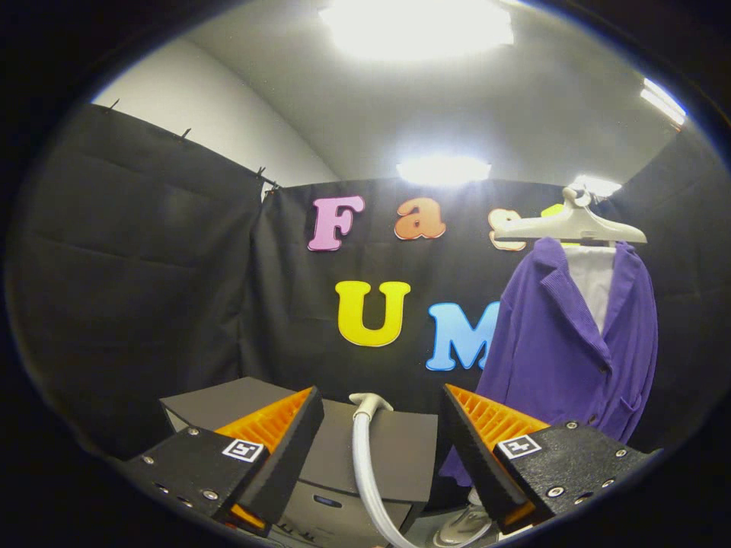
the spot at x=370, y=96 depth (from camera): 156.0 cm
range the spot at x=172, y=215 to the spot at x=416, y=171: 256.7 cm
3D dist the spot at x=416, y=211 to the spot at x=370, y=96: 145.7 cm
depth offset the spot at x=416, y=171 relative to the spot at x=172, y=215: 188.3 cm
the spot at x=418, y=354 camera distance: 90.5 cm
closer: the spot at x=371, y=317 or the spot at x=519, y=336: the spot at x=519, y=336
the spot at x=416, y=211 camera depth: 108.9 cm
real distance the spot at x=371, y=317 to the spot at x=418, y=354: 25.3 cm
